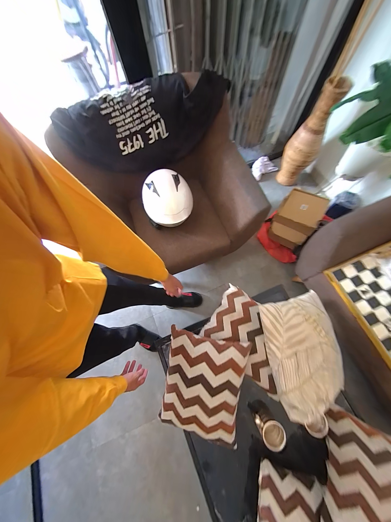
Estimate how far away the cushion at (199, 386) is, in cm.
60.9
